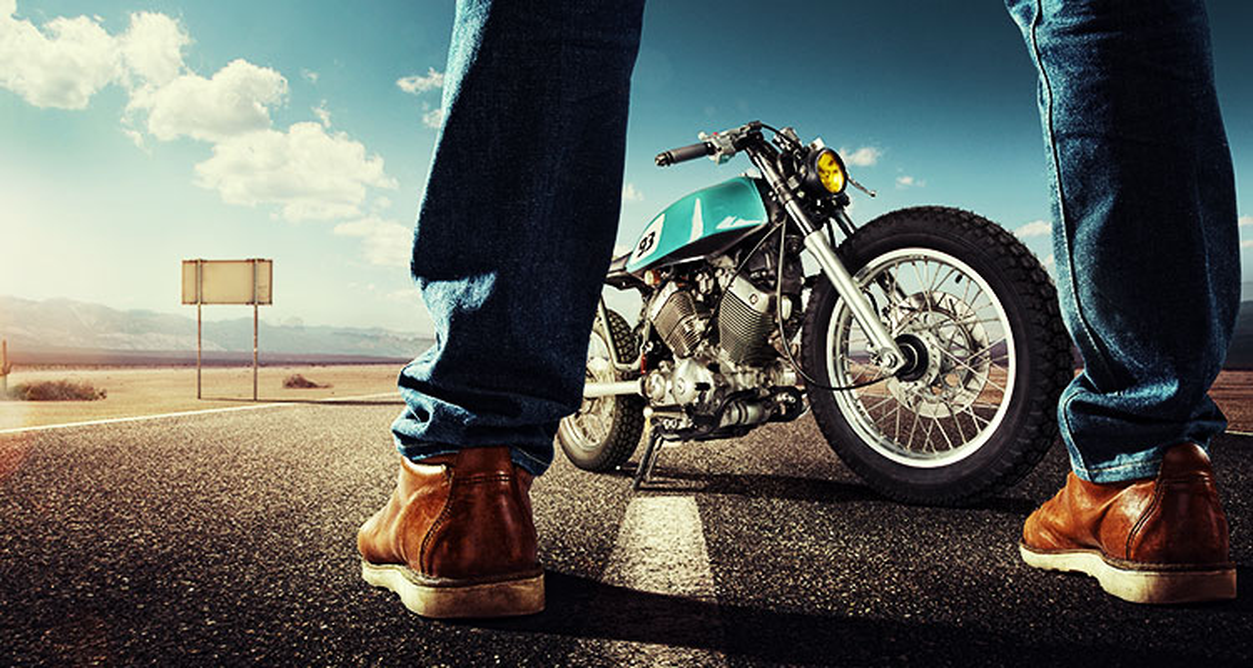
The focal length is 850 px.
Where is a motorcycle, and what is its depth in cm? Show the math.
Pixel: (829, 338)
Endpoints: (603, 303), (1070, 368)
Size in the image = sqrt((1070 - 603)**2 + (368 - 303)**2) = 472 px
Actual size ~ 111.4 cm
Distance from the camera = focal length * actual size / size in the image = 850 * 111.4 / 472 = 200.6 cm
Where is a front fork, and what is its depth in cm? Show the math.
Pixel: (837, 274)
Endpoints: (757, 156), (899, 369)
Size in the image = sqrt((899 - 757)**2 + (369 - 156)**2) = 256 px
Actual size ~ 57.7 cm
Distance from the camera = focal length * actual size / size in the image = 850 * 57.7 / 256 = 191.6 cm
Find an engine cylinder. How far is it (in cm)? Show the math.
Pixel: (745, 323)
Endpoints: (742, 278), (749, 363)
Size in the image = sqrt((749 - 742)**2 + (363 - 278)**2) = 85 px
Actual size ~ 21.5 cm
Distance from the camera = focal length * actual size / size in the image = 850 * 21.5 / 85 = 215.0 cm
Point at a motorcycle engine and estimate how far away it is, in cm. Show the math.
Pixel: (722, 353)
Endpoints: (702, 268), (734, 423)
Size in the image = sqrt((734 - 702)**2 + (423 - 268)**2) = 158 px
Actual size ~ 40.8 cm
Distance from the camera = focal length * actual size / size in the image = 850 * 40.8 / 158 = 219.5 cm
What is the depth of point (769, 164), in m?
2.17
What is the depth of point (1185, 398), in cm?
116.2
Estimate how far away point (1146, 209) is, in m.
1.18
